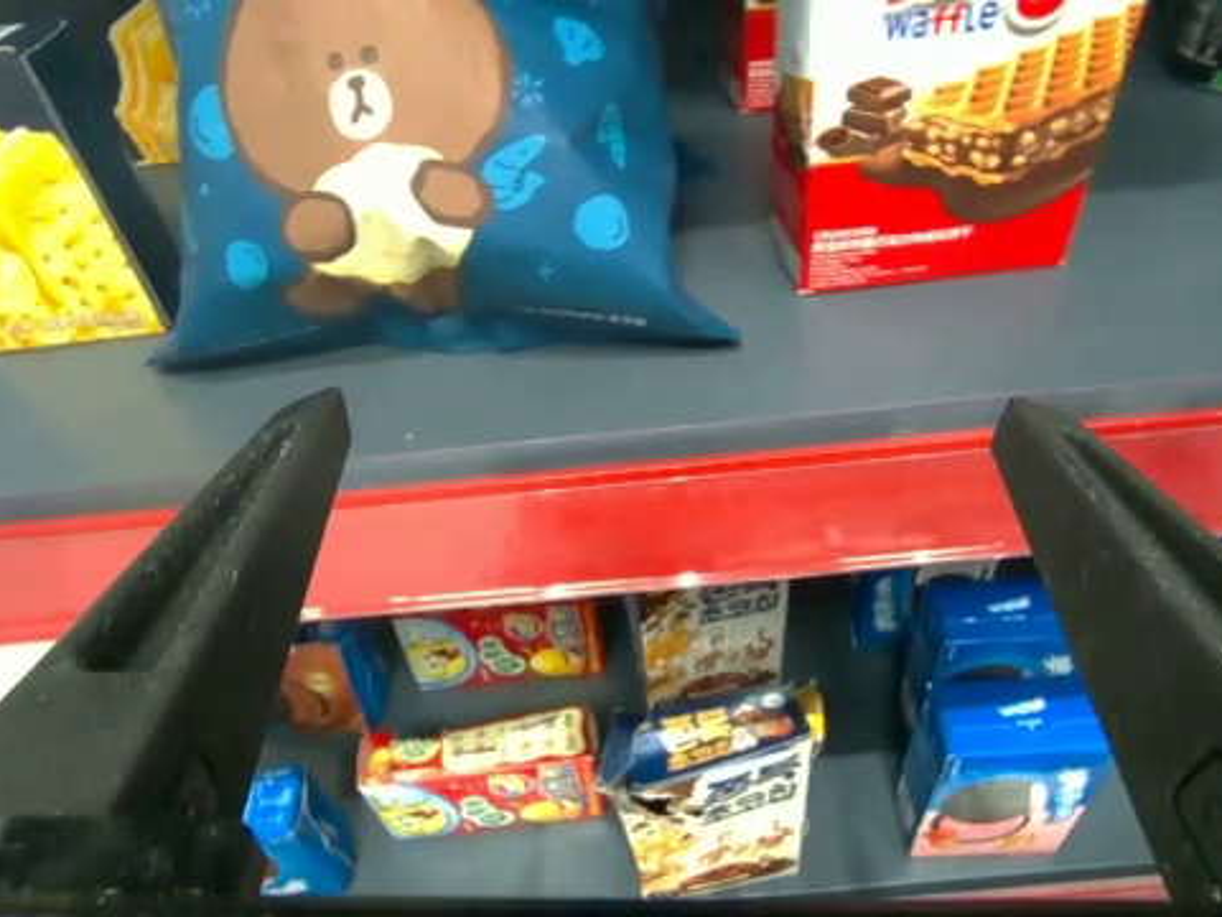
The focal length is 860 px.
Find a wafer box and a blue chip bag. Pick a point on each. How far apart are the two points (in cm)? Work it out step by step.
Wafer box: pixel (948, 92), depth ≈ 26.0 cm
Blue chip bag: pixel (428, 138), depth ≈ 23.7 cm
Offset in the image plane ≈ 15.5 cm
Depth offset = 26.0 - 23.7 = 2.3 cm
Distance = √(offset in the image plane² + depth offset²) = √(15.5² + 2.3²) = 15.7 cm
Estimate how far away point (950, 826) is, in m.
0.51
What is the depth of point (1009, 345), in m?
0.28
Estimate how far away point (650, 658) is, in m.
0.56
